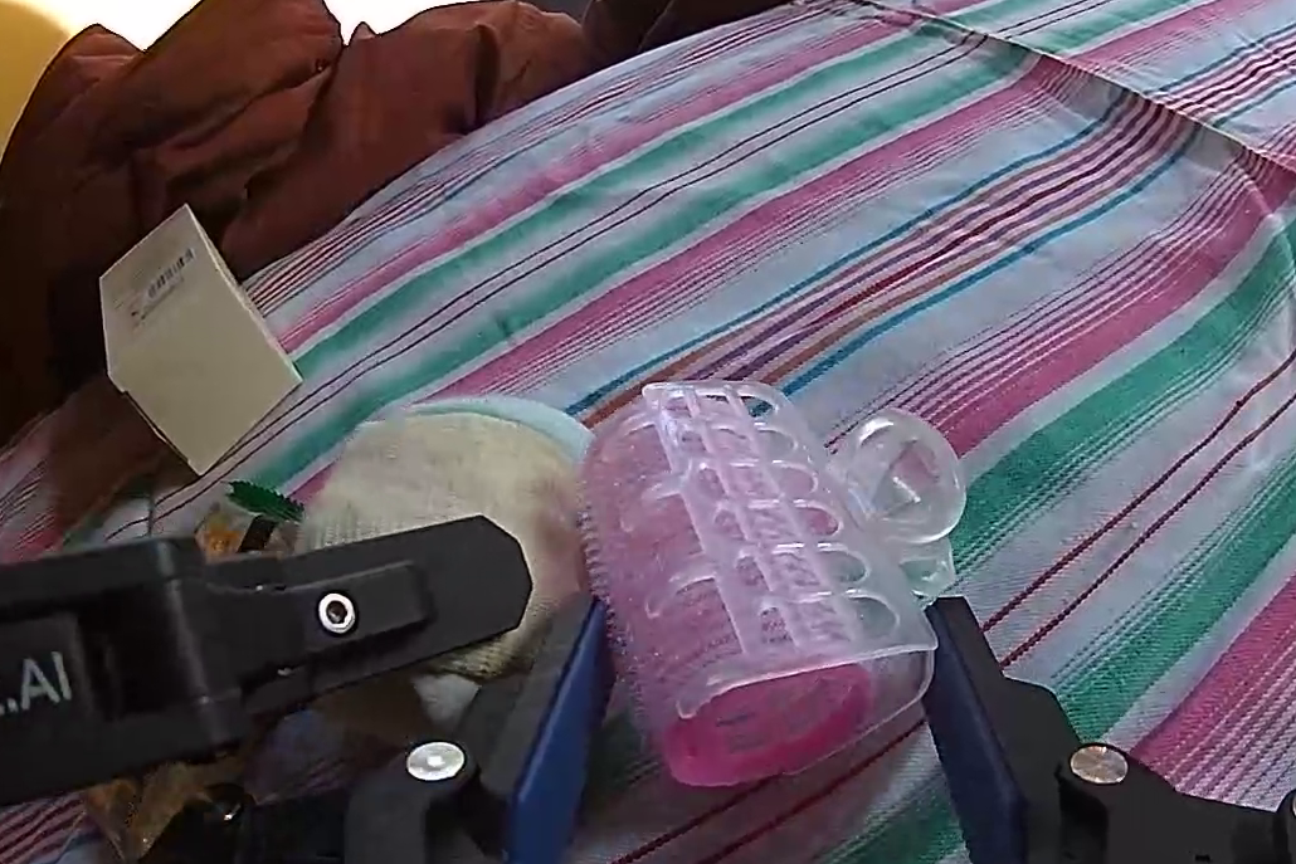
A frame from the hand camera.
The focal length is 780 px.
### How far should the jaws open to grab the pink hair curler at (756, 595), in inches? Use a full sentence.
The width of the pink hair curler at (756, 595) is 2.2 in.

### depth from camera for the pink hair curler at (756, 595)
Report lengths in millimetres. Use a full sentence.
In this image, the depth of the pink hair curler at (756, 595) is roughly 97 mm.

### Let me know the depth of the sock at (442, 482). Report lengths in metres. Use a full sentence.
The sock at (442, 482) is at a depth of 0.129 m.

